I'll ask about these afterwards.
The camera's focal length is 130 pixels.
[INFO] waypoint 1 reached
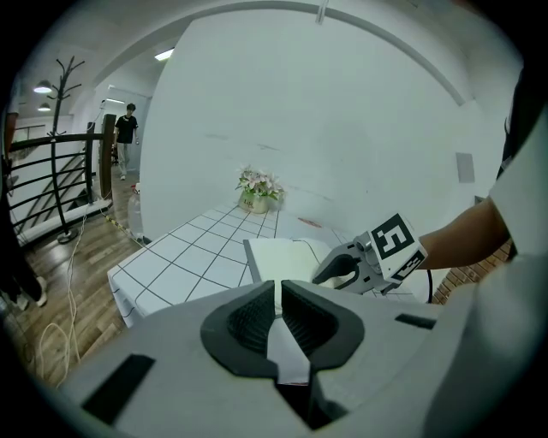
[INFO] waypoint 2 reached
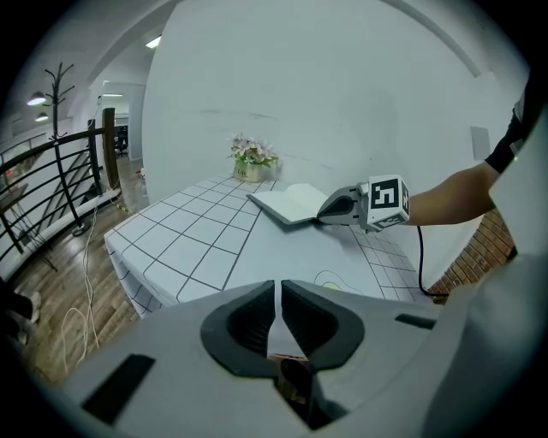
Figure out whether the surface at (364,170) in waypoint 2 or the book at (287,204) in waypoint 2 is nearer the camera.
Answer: The closer one is the book at (287,204) in waypoint 2.
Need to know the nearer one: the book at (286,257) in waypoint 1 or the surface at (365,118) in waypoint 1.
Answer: The book at (286,257) in waypoint 1 is closer to the camera.
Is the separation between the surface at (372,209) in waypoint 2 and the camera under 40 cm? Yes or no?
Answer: Yes
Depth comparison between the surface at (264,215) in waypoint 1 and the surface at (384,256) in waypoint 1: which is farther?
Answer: The surface at (264,215) in waypoint 1.
